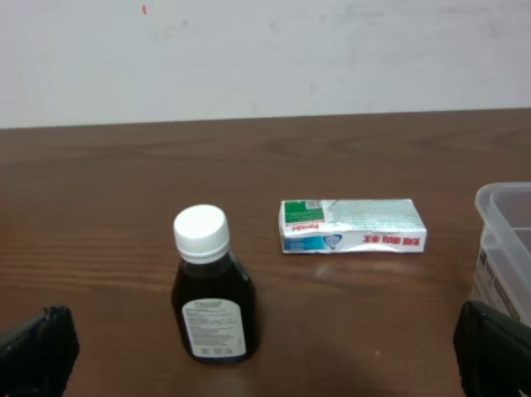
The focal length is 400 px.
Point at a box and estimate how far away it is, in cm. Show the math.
Location: (325, 226)
Opposite edges: (279, 226), (424, 226)
Size in pixels = 424 - 279 = 145 px
Real size: about 11.9 cm
Depth = focal length * real size / size in pixels = 400 * 11.9 / 145 = 32.8 cm
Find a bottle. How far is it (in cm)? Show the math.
Location: (213, 292)
Opposite edges: (173, 287), (250, 281)
Size in pixels = sqrt((250 - 173)^2 + (287 - 281)^2) = 77 px
Real size: about 4.7 cm
Depth = focal length * real size / size in pixels = 400 * 4.7 / 77 = 24.4 cm
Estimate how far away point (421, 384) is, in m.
0.246
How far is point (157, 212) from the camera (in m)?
0.422
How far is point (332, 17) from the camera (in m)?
0.521
